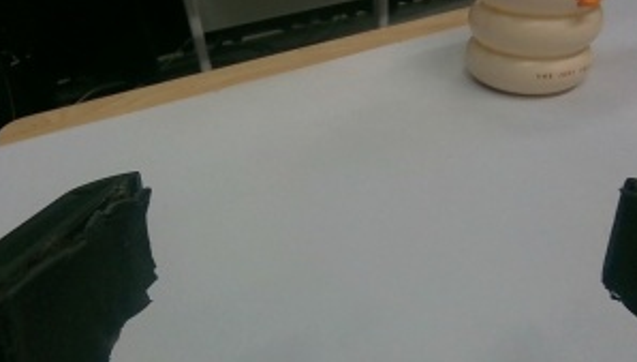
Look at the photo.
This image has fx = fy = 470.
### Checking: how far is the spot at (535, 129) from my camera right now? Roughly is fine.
roughly 13 in

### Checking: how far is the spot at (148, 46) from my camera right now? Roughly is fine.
roughly 65 in

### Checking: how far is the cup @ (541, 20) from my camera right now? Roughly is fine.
roughly 13 in

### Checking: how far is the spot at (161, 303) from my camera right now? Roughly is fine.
roughly 9 in

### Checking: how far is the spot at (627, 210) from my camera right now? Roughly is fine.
roughly 3 in

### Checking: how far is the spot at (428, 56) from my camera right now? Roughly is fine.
roughly 18 in

